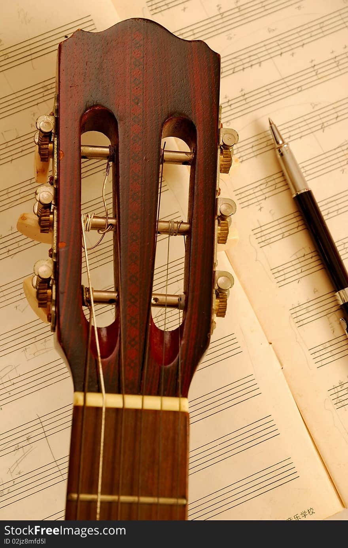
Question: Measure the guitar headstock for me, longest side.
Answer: 17.5 cm

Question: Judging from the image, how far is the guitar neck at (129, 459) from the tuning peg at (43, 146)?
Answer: 15.0 cm

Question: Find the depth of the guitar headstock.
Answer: 34.5 cm

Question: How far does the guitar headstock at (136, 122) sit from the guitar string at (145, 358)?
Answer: 10.9 cm

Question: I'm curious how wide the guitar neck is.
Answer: 5.5 cm

